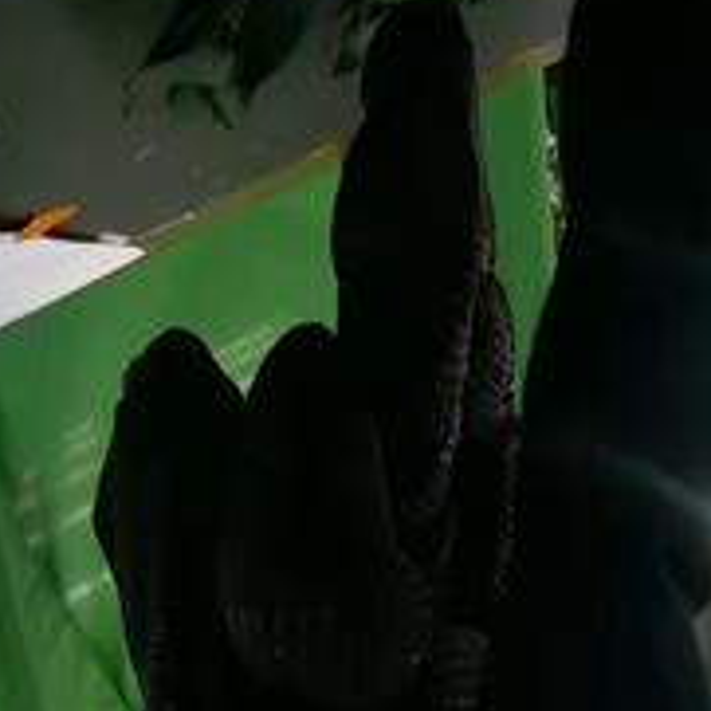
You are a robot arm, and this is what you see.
In the actual world, the surface at (76, 697) is how far from the surface at (182, 273)? Tell me briefly.
They're about 692 mm apart.
In the actual world, the surface at (92, 166) is how far from the surface at (1, 461)? Tell me briefly.
They're about 1269 mm apart.
In the actual world, the surface at (5, 595) is how far from the surface at (249, 225)? Tell me briefly.
They're about 822 mm apart.
I want to know how far the surface at (92, 166) is from the camera. Tell me briefly.
Close to 123 mm.
Check: the surface at (37, 705) nearer than 600 mm to camera? (yes/no)
No.
Camera distance of the surface at (1, 461)? Tell me briefly.
Its depth is about 1078 mm.
